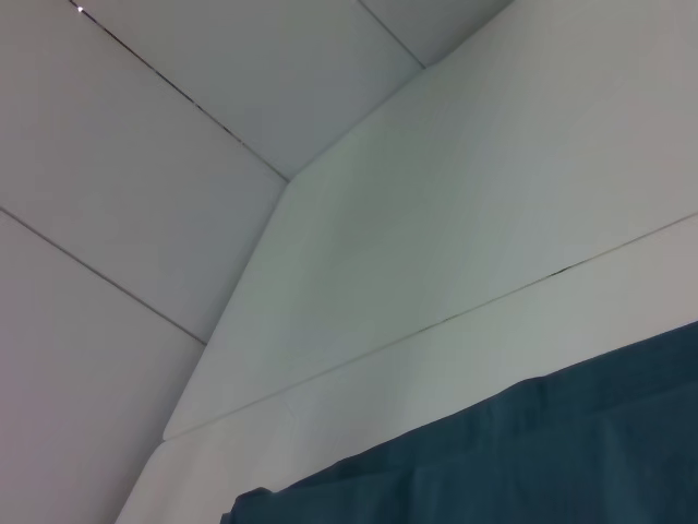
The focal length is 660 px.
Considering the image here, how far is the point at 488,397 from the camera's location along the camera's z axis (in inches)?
18.28

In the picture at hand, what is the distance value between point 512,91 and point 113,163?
2.304ft

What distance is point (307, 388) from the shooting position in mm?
701

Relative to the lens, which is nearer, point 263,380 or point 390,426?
point 390,426

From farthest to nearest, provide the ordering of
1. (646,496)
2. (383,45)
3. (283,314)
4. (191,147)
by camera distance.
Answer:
(191,147)
(383,45)
(283,314)
(646,496)

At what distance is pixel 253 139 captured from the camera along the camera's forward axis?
127.8cm

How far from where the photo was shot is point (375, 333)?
2.142 feet

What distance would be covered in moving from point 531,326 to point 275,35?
2.604 ft

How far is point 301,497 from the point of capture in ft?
1.791

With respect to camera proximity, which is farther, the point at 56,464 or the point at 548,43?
the point at 56,464

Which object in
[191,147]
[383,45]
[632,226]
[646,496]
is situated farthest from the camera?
[191,147]

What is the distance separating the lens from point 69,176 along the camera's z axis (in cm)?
108.4

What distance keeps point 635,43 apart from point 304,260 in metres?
0.530

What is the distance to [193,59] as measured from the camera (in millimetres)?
1176

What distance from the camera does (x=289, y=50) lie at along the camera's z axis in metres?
1.109

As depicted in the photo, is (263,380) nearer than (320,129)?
Yes

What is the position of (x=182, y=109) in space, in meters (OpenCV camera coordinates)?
(-0.323, -0.289, 1.243)

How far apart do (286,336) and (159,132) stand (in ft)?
1.832

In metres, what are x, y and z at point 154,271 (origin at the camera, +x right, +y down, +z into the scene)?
(-0.342, 0.012, 1.128)

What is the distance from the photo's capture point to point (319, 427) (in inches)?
24.68

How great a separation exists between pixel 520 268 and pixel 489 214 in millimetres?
105

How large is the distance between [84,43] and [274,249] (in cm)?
48.8

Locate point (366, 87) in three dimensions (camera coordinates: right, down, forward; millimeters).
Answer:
(19, -300, 1124)
